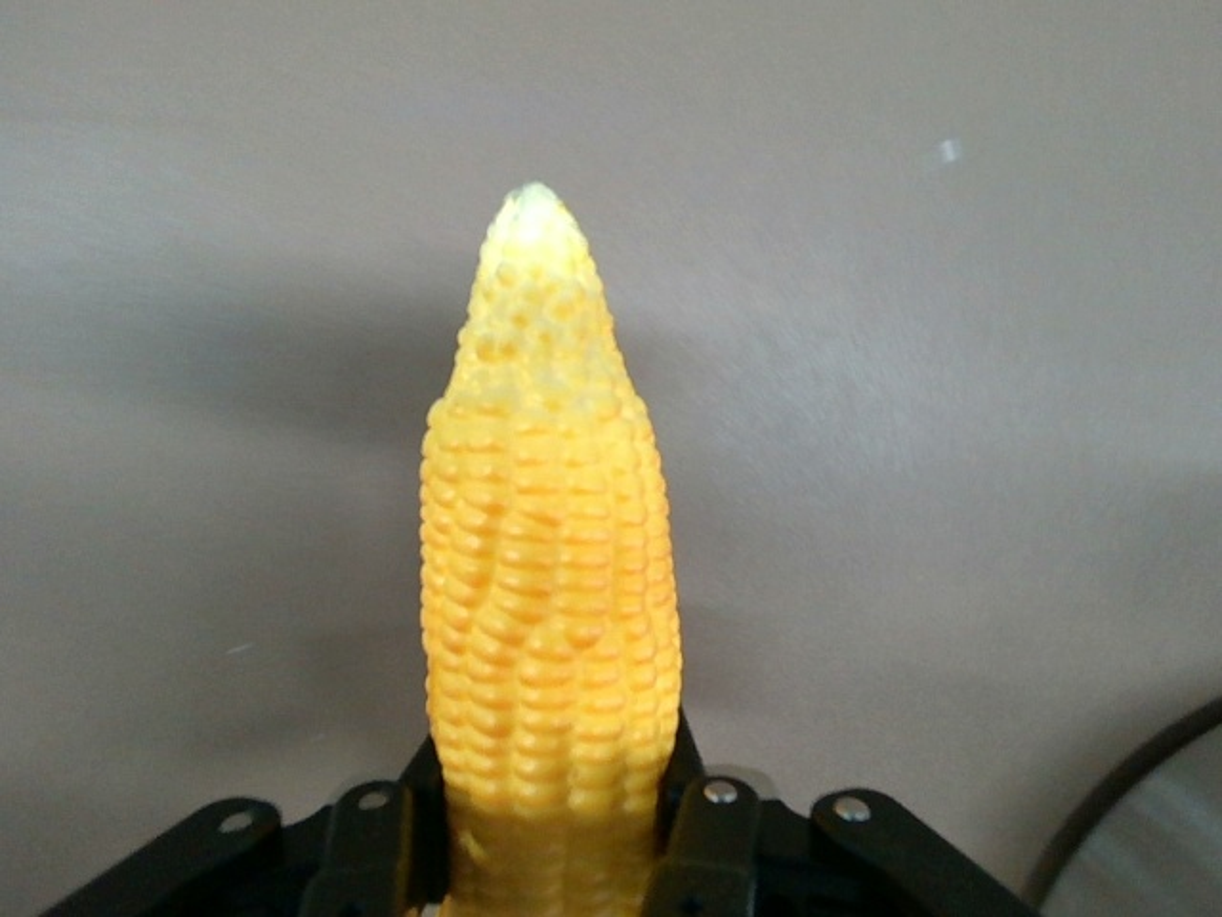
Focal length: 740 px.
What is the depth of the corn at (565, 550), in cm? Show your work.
Real size ≈ 4.1 cm
Endpoints: (422, 560), (670, 544)
Size in the image = √((670 − 422)² + (560 − 544)²) = 249 px
Depth = focal length × real size ÷ size in the image = 740 × 4.1 ÷ 249 = 12.2 cm
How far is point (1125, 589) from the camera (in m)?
0.207
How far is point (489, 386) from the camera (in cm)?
11.7
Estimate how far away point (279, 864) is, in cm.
10.6
